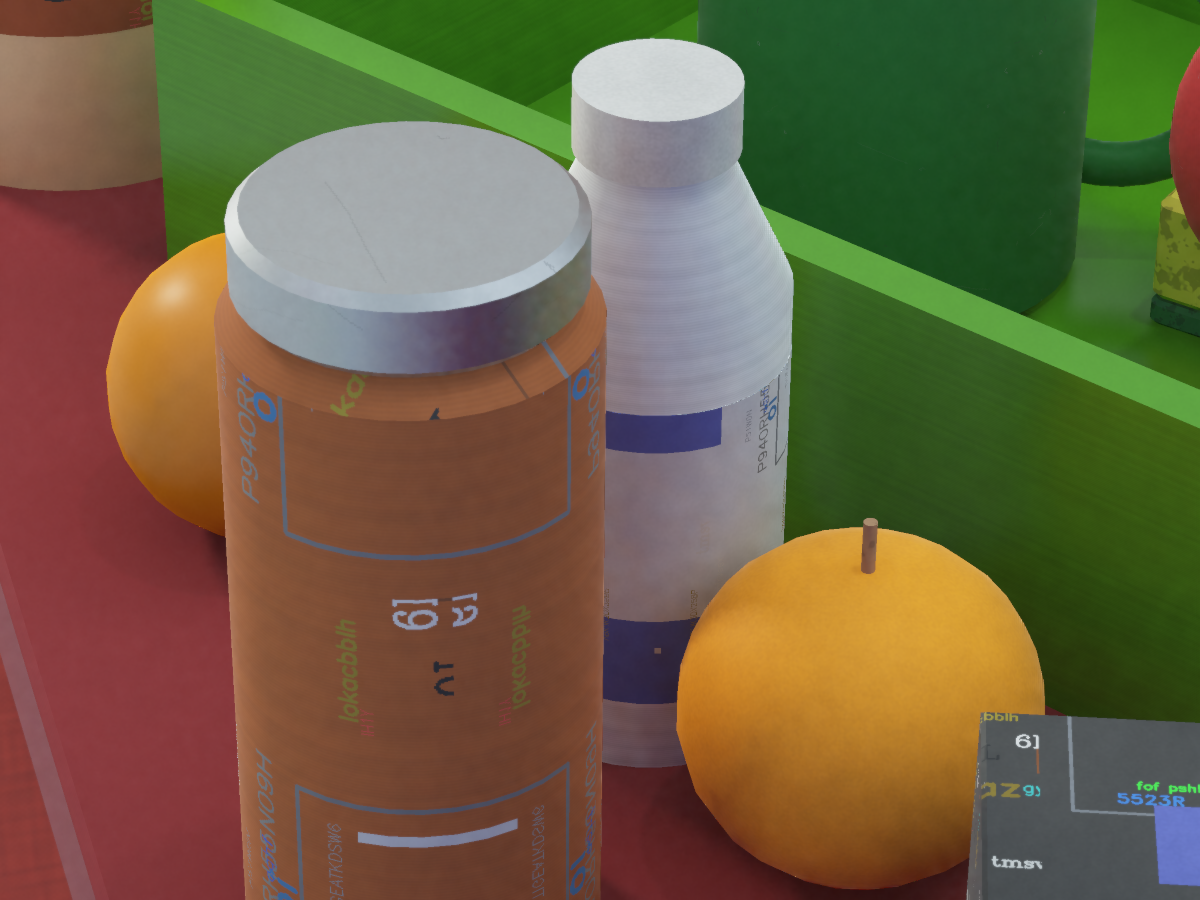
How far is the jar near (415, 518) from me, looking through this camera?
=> The distance between the lens and the jar near (415, 518) is 61.9cm.
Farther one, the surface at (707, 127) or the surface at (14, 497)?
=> Ranking the surface at (707, 127) and the surface at (14, 497) by depth, the farther comes out as the surface at (14, 497).
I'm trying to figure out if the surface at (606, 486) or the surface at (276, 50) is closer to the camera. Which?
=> Of the two, the surface at (606, 486) and the surface at (276, 50), the one nearest the camera is the surface at (606, 486).
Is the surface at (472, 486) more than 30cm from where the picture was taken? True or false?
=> True
